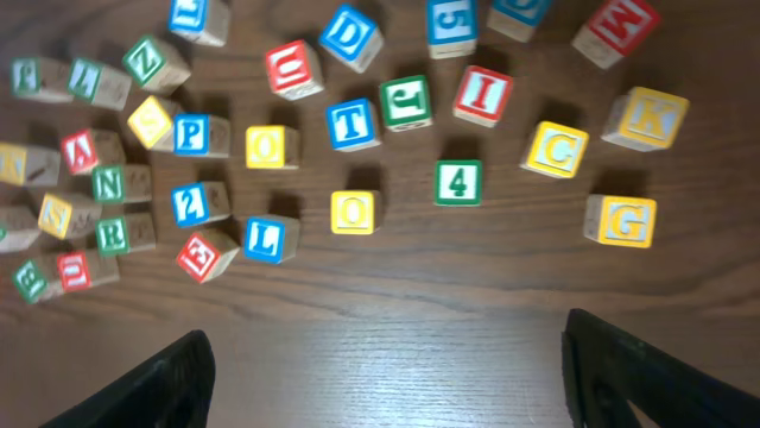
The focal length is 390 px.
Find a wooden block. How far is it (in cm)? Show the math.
Position in the image: (38, 73)
Edges: (42, 57), (42, 101)
Size in pixels = 101 - 57 = 44 px
Real size ~ 3.7 cm
Distance from the camera = focal length * real size / size in pixels = 390 * 3.7 / 44 = 32.8 cm
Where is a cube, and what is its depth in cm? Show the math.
Position in the image: (457, 172)
Edges: (435, 183), (481, 183)
Size in pixels = 481 - 435 = 46 px
Real size ~ 3.0 cm
Distance from the camera = focal length * real size / size in pixels = 390 * 3.0 / 46 = 25.4 cm
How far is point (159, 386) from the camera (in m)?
0.07
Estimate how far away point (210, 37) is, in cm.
29.7
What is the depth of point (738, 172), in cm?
24.9
